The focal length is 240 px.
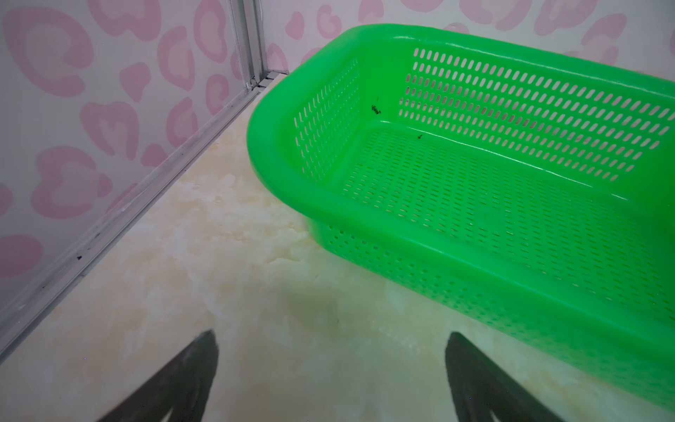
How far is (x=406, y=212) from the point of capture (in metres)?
0.221

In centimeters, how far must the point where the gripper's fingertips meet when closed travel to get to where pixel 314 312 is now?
7.8

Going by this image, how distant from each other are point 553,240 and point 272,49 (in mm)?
453

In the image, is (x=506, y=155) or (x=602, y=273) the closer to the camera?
(x=602, y=273)

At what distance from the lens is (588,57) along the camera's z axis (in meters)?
0.297

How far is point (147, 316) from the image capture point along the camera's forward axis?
0.161 meters

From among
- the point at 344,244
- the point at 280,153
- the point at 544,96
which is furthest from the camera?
the point at 544,96

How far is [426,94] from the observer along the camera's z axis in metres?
0.275

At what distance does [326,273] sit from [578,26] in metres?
0.403

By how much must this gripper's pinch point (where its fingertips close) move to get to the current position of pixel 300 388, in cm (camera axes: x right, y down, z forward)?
(-1.7, 5.0, 4.9)

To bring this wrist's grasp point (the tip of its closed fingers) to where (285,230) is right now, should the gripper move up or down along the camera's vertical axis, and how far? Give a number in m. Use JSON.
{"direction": "up", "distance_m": 0.035}

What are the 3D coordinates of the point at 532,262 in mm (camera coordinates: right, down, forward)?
(171, 40, 198)

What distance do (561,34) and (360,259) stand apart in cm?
37.1

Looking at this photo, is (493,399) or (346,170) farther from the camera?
(346,170)

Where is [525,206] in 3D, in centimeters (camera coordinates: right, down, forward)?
(19.7, -0.4, 23.6)

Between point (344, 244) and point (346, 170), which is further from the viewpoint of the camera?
point (346, 170)

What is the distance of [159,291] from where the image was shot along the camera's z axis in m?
0.171

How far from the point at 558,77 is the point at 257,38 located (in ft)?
1.300

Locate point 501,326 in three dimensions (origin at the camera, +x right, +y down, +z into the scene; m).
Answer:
(0.117, 0.074, 0.160)

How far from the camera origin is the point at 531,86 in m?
0.235

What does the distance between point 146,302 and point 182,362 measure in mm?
122

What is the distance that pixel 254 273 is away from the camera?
7.22 inches

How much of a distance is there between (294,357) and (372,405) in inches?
2.12

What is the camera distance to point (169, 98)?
0.295 metres

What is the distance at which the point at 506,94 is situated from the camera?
0.807 ft

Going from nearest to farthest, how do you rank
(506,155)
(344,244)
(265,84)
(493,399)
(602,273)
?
1. (493,399)
2. (344,244)
3. (602,273)
4. (506,155)
5. (265,84)

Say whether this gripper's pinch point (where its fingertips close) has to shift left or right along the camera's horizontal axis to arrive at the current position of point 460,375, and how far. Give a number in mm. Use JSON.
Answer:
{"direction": "right", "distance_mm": 48}
